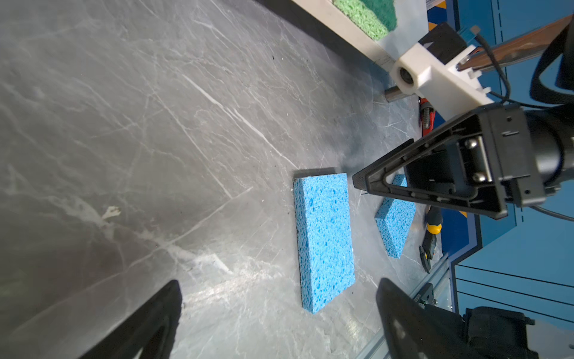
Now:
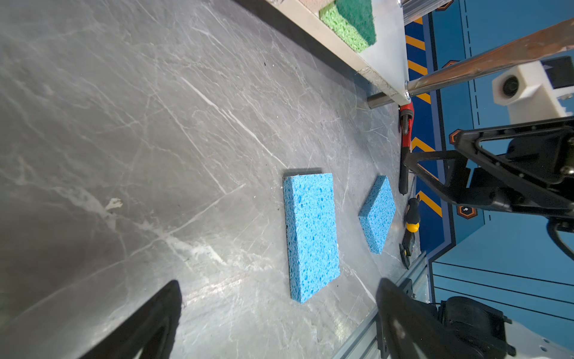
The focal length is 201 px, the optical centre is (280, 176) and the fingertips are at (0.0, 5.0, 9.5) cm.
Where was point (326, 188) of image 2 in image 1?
[340, 189]
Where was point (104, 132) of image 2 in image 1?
[100, 136]
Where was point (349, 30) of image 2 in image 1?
[367, 15]
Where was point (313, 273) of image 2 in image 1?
[326, 281]
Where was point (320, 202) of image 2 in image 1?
[333, 205]
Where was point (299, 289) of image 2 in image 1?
[311, 299]
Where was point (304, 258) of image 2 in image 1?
[316, 266]
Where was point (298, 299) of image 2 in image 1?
[310, 309]
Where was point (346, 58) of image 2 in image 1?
[361, 47]
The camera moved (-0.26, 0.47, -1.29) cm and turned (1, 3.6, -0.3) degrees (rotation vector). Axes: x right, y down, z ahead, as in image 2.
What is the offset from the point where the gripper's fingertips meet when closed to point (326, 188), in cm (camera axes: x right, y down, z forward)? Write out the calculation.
In image 1: (340, 189)
Lens distortion: small
With the camera's turn undone = (340, 189) rotated by (-1, -3.6, 0.3) degrees = (326, 193)
Parallax in y = 193 - 188 = 5 px, too small to triangulate
Depth by eye ≈ 24.7 cm
Right of the camera = (x - centre x) × depth / focal length = (326 - 280) × 24.7 / 201 = 5.7 cm
Down from the camera = (y - centre y) × depth / focal length = (188 - 176) × 24.7 / 201 = 1.5 cm
Offset = (right, down, depth) - fingertips = (5.7, 1.5, 24.7) - (0.0, 5.0, 9.5) = (5.7, -3.5, 15.2) cm
Is that point where the fingertips would close? no
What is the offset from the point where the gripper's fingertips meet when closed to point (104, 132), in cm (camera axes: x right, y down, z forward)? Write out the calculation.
In image 1: (100, 136)
Lens distortion: small
With the camera's turn undone = (100, 136) rotated by (-1, -3.6, 0.3) degrees = (77, 136)
Parallax in x = 77 - 104 = -27 px
Pixels from centre = 77 - 280 = -203 px
Depth = (focal length × move right - pixels from centre × move ahead) / parallax = (201 × (-0.26) - (-203) × (-1.29)) / (-27) = (-52.26 - 261.87) / (-27) = -314.13 / (-27) = 11.6 cm
Right of the camera = (x - centre x) × depth / focal length = (104 - 280) × 11.6 / 201 = -10.2 cm
Down from the camera = (y - centre y) × depth / focal length = (132 - 176) × 11.6 / 201 = -2.5 cm
Offset = (right, down, depth) - fingertips = (-10.2, -2.5, 11.6) - (0.0, 5.0, 9.5) = (-10.2, -7.5, 2.1) cm
Is that point where the fingertips would close? no
